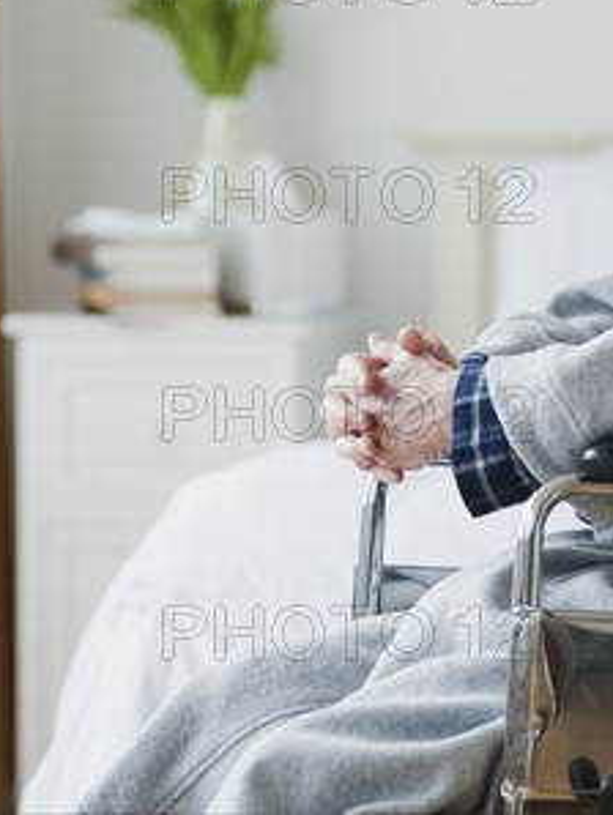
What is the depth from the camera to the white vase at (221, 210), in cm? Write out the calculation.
Edges: (240, 98), (221, 302)
Physical size parallel to the image plane ≈ 33.3 cm
Size in the image = √((240 − 221)² + (302 − 98)²) = 205 px
Focal length ≈ 2150 px
Distance = focal length × physical size / size in the image = 2150 × 33.3 / 205 = 349.2 cm
